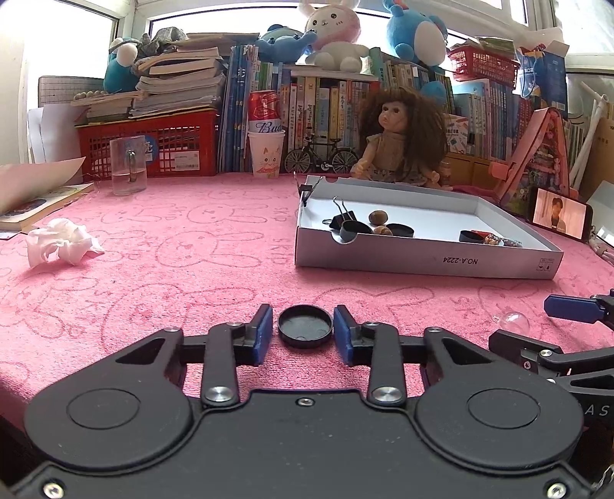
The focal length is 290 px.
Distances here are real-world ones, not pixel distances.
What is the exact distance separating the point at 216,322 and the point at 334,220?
7.11 inches

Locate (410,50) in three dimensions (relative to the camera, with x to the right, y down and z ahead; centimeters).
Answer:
(26.6, -48.4, 56.7)

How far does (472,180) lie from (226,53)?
26.93 inches

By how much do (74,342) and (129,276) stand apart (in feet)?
0.277

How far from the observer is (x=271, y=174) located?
0.583m

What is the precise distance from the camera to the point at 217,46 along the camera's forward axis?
0.523m

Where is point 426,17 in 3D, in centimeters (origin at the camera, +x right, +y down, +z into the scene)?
(33.3, -62.2, 55.3)

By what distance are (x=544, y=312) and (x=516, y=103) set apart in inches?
29.42

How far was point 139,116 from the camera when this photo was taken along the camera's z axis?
0.519 meters

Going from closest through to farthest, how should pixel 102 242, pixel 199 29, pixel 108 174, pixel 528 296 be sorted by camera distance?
1. pixel 528 296
2. pixel 102 242
3. pixel 108 174
4. pixel 199 29

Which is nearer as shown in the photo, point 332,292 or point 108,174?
point 332,292

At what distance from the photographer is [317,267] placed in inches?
9.59

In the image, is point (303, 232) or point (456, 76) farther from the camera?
point (456, 76)

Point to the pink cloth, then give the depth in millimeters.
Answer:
(172, 268), 225 millimeters

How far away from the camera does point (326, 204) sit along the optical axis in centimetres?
41.1

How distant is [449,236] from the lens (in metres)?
0.335

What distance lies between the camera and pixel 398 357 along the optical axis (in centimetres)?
7.6

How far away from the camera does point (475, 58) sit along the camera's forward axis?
56.3 centimetres
